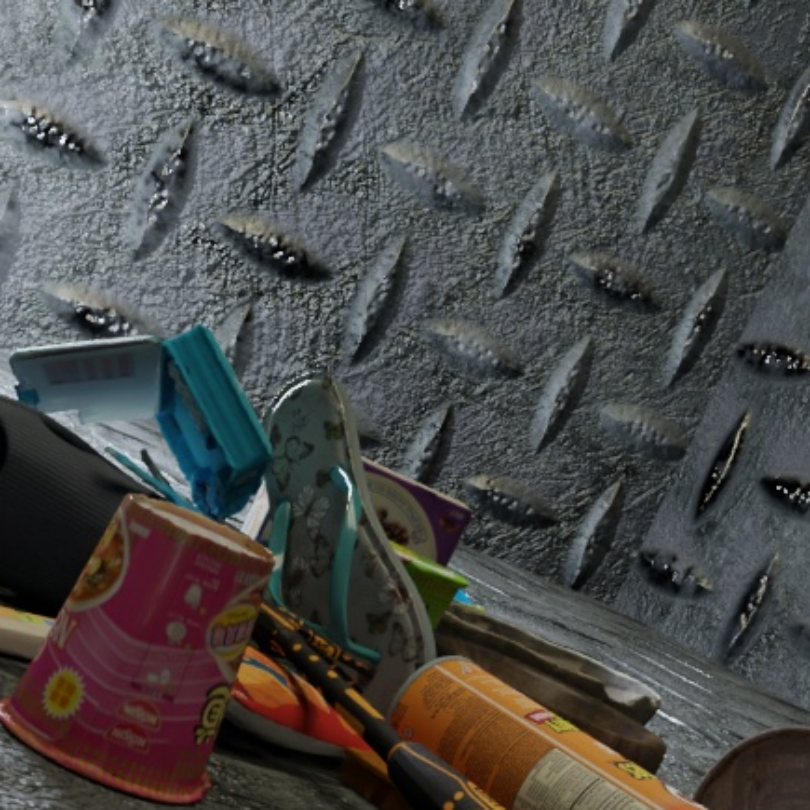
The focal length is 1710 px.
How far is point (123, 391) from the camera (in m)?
1.042
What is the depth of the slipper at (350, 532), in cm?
104.0
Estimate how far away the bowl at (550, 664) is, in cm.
122.6
